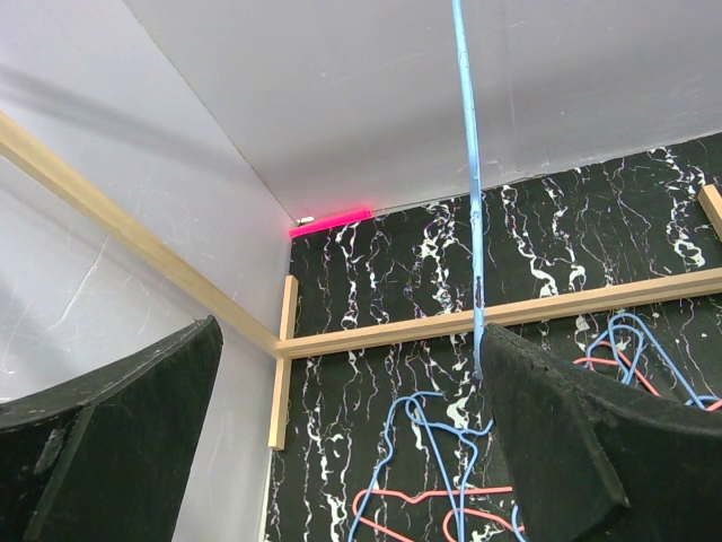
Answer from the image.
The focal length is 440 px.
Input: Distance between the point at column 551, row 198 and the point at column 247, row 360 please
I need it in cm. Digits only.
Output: 50.3
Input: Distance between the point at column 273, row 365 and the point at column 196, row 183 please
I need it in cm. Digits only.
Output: 28.9
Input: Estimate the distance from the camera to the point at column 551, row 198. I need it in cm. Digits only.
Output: 65.2
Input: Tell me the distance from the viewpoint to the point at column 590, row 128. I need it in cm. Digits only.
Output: 62.4
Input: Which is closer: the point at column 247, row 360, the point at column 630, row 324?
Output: point at column 630, row 324
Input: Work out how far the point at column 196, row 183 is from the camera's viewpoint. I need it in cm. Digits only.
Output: 58.3
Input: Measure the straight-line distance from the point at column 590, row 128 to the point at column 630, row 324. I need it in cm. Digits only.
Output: 28.7
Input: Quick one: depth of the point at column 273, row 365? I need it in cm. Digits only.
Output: 67.8
